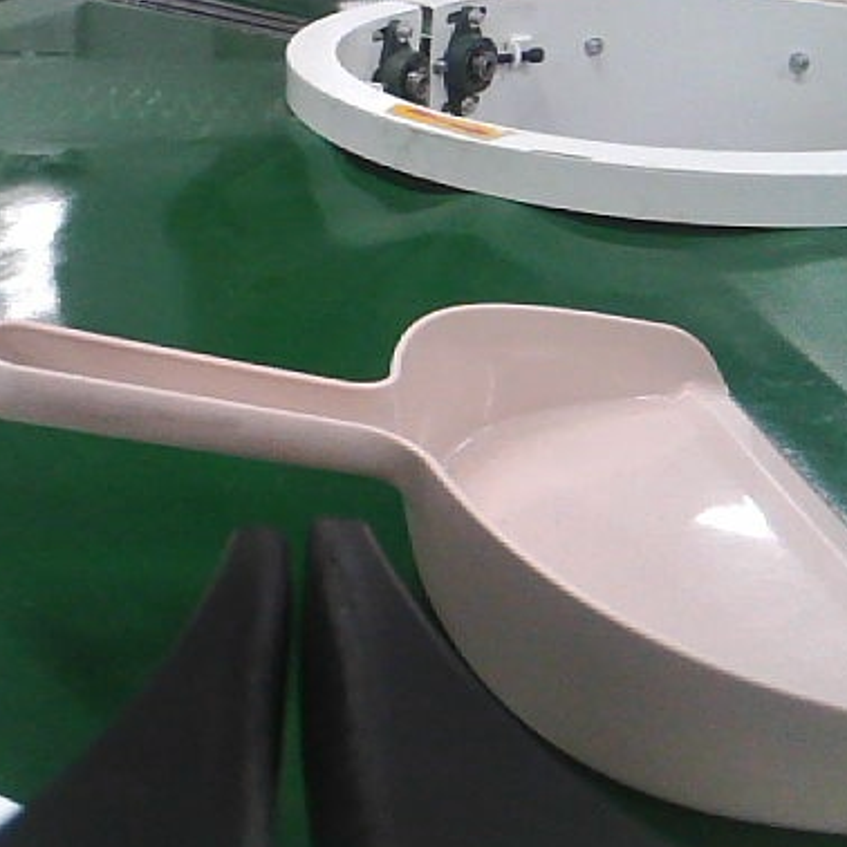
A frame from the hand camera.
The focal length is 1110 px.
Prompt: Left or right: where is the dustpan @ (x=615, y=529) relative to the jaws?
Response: right

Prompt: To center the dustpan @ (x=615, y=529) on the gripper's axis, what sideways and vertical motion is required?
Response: 4.4 inches to the right, then 5.1 inches down

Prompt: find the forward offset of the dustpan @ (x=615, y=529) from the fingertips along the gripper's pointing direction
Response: approx. 8.6 inches

